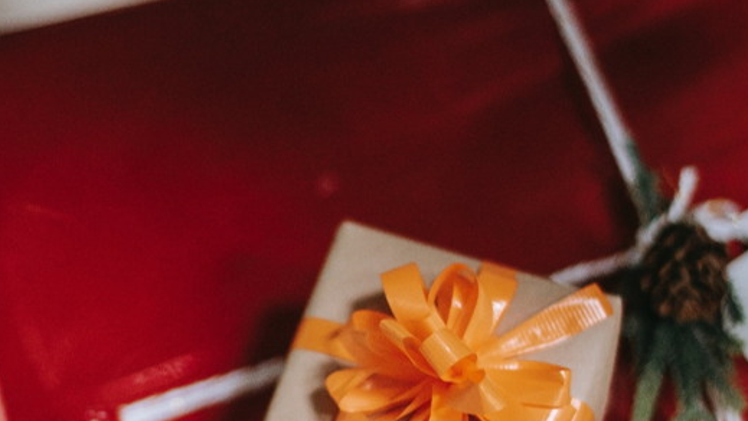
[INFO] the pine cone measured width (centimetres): 2.6
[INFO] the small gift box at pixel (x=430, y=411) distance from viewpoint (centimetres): 41.4
